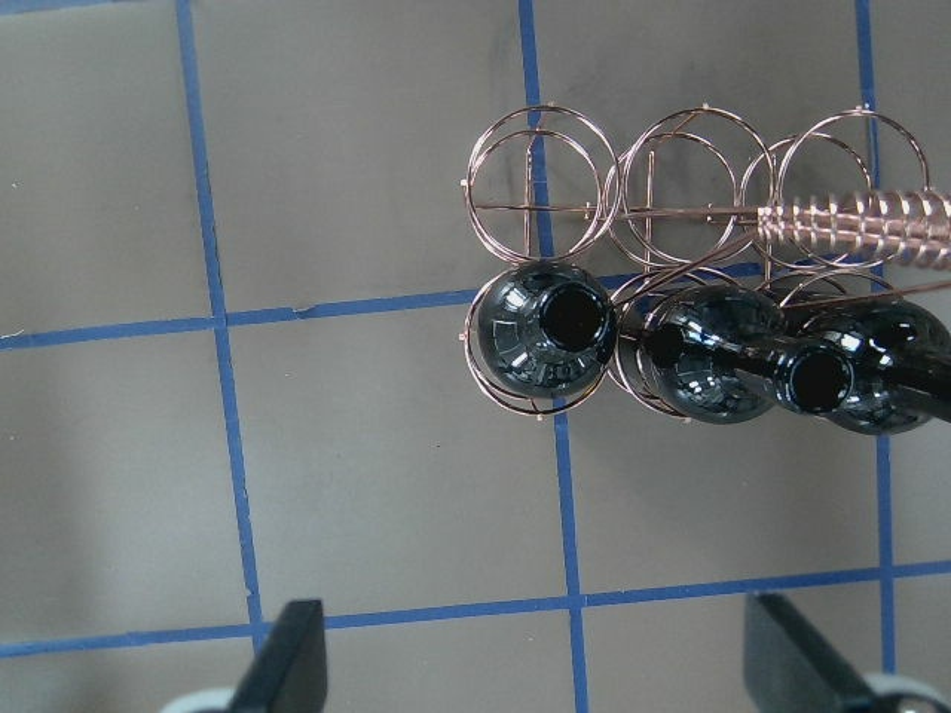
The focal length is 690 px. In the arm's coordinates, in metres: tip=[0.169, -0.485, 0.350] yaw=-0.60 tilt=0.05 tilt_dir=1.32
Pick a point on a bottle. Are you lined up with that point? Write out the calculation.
Bottle: pixel (546, 318)
Going straight down, the gripper lands at: (505, 415)
Offset right in the image ≈ 0.011 m
Offset up in the image ≈ 0.069 m
Image right, in the arm's axes = (cos(yaw), sin(yaw)) = (cos(-0.60), sin(-0.60)) = (0.825, -0.565)
Image up, in the arm's axes = (-sin(yaw), cos(yaw)) = (0.565, 0.825)
Move = offset right · image right + offset up · image up = 0.011 · (0.825, -0.565) + 0.069 · (0.565, 0.825) = (0.048, 0.051) m
Goal = tip + move = (0.169, -0.485) + (0.048, 0.051) = (0.217, -0.434) m
Distance to move = √(0.048² + 0.051²) = 0.070 m
Lined up (within 0.02 m)? 0.070 ≥ 0.02, so no
